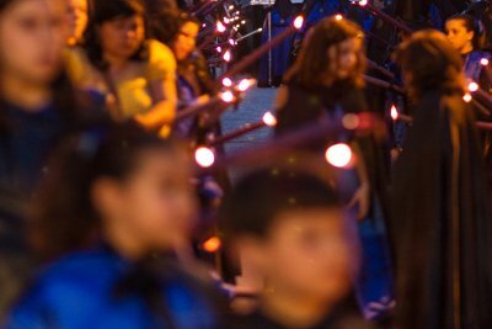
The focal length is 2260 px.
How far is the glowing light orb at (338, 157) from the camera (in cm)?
671.2
